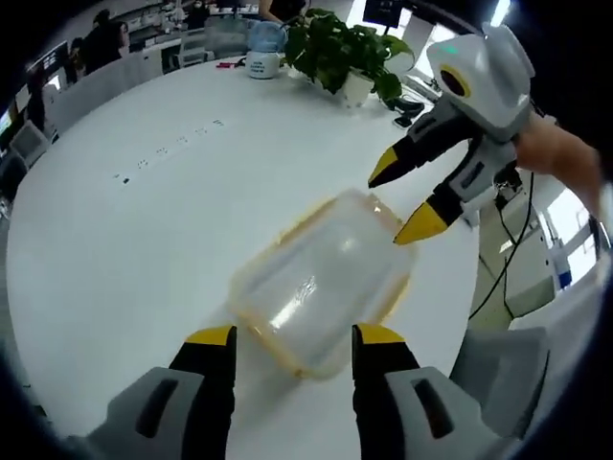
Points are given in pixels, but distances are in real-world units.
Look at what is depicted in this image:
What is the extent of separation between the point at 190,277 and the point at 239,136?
257 millimetres

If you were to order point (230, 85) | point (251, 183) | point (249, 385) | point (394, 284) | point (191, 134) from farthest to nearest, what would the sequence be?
1. point (230, 85)
2. point (191, 134)
3. point (251, 183)
4. point (394, 284)
5. point (249, 385)

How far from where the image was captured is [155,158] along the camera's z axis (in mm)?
261

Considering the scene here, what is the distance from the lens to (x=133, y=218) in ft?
0.672

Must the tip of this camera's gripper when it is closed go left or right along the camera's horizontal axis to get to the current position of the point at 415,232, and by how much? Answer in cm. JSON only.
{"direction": "right", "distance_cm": 9.4}

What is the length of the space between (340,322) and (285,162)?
245 mm

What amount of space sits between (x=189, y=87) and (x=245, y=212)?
511mm

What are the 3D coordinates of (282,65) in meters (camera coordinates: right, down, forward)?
(-0.074, -0.600, 0.548)

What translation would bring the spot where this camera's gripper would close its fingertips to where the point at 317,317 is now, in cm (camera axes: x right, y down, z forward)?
(1.9, 4.2, 8.0)

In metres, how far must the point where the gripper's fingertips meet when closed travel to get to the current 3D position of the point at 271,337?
0.087

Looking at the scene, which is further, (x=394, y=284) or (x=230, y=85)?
(x=230, y=85)

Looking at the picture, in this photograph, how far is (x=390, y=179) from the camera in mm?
191

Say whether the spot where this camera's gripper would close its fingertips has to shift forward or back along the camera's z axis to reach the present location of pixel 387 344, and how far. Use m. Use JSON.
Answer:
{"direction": "back", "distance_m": 0.044}

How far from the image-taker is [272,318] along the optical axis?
7.64 inches

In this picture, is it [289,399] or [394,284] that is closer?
[289,399]

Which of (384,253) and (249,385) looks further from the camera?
(384,253)

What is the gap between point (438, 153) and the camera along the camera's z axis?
6.04 inches

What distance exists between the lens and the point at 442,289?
257mm

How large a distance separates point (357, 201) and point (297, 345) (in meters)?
0.220

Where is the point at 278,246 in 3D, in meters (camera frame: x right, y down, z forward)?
(-0.028, 0.017, 0.236)

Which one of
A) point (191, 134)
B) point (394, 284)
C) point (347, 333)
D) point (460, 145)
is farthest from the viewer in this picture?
point (460, 145)

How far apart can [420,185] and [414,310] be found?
0.888 feet

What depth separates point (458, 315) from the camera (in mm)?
239

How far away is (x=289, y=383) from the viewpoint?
0.162m

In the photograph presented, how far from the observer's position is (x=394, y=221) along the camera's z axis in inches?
11.82

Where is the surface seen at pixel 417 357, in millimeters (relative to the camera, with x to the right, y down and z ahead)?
(151, 165, 196)

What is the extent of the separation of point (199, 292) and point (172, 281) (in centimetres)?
3.5
